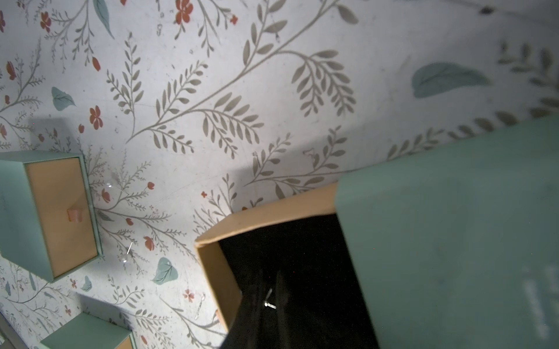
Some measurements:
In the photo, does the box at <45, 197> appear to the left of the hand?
Yes.
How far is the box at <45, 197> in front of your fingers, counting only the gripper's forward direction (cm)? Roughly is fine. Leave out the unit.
6
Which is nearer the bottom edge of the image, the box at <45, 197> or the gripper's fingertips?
The gripper's fingertips.
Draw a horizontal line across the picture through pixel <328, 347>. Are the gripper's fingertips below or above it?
Above.
